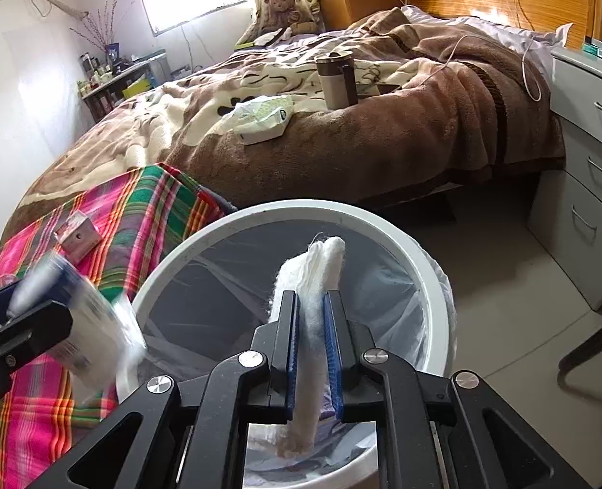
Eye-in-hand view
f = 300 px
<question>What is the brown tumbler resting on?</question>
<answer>The tumbler is resting on the bed, on top of the brown and cream blanket.</answer>
<question>Okay, the surface at (214, 276) versus the surface at (370, 203): which one's closer to the camera?</question>
<answer>surface at (214, 276)</answer>
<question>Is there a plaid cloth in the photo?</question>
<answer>Yes, on the left side.</answer>
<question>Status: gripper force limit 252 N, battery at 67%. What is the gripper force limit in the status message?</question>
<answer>252 N</answer>
<question>Tell me the distance from the viewpoint to the folded tissue near (317, 293). (Unit: mm) Number only.</question>
<answer>125</answer>
<question>Which one is farther, camera-wise: the surface at (203, 290) or the surface at (443, 70)?</question>
<answer>surface at (443, 70)</answer>
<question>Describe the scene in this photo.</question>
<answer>A black gripper holds a piece of soft white material over a round, light-coloured bin with a plastic liner. Behind it is a bed with a brown and cream blanket, and a brightly coloured plaid cloth lies on the left. Drawers stand to the right of the bed, and there is a window and a cluttered shelf at the back of the room.</answer>
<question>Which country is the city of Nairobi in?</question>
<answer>Nairobi is in Kenya.</answer>
<question>Determine whether the surface at (540, 193) is positioned at a distance of less than 300 millimetres from the camera. (Y/N)</question>
<answer>N</answer>
